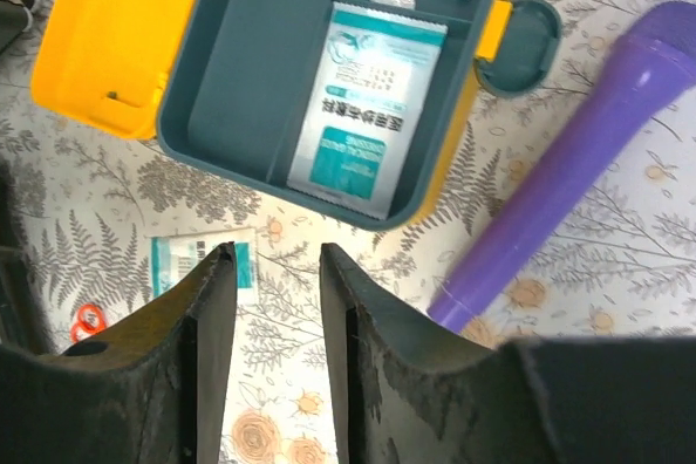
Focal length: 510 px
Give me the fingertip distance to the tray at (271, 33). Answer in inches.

Around 7.3 inches to the tray at (271, 33).

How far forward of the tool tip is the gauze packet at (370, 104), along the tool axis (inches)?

Close to 4.8 inches.

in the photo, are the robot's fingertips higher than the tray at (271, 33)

No.

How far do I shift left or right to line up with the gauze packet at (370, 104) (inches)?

Something like 1.9 inches to the right.

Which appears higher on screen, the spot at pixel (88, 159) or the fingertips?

In the image, the spot at pixel (88, 159) appears higher than the fingertips.

